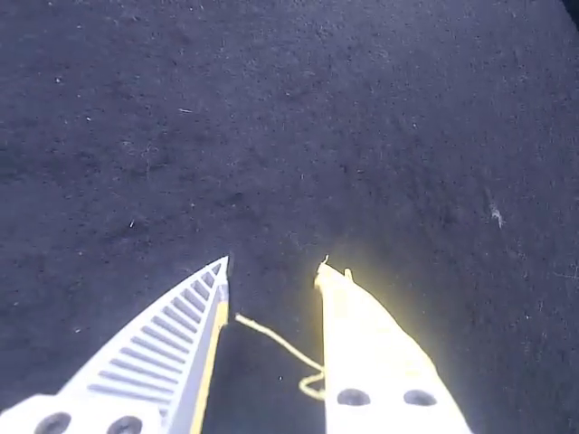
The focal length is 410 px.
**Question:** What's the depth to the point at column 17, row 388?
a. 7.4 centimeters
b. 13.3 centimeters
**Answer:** b

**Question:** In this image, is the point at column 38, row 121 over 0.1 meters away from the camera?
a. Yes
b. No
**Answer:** a

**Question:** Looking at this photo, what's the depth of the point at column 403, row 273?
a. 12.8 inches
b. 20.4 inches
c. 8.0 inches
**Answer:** c

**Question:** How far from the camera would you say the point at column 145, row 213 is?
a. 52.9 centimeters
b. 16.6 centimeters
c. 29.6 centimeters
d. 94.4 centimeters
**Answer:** b

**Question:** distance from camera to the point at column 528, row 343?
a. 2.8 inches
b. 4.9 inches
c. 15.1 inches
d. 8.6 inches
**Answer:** d

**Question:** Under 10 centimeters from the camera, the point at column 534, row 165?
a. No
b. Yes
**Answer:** a

